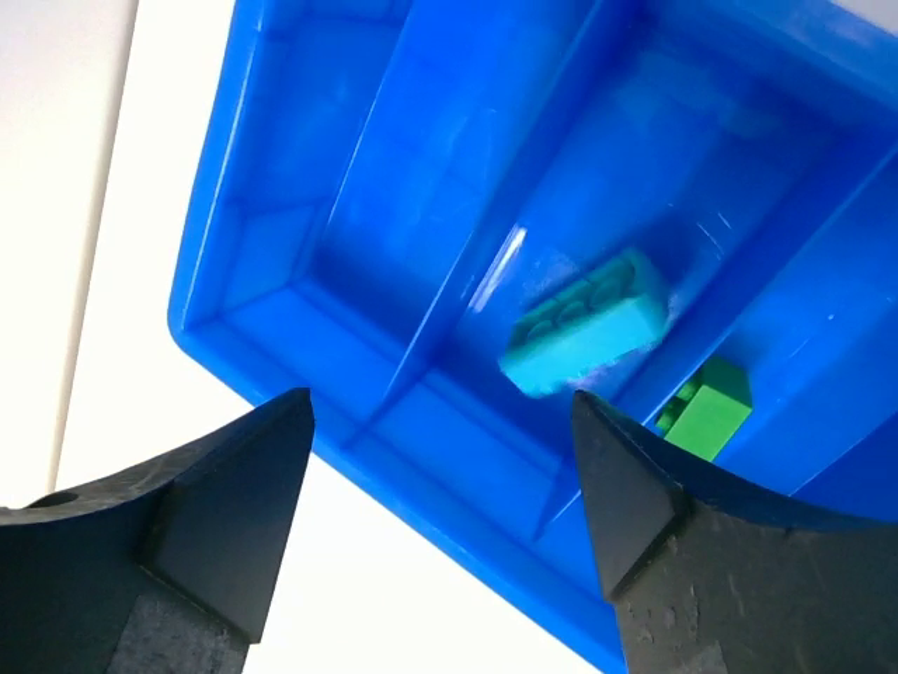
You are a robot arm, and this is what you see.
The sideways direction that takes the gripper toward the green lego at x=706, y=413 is right.
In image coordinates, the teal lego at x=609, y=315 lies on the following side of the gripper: right.
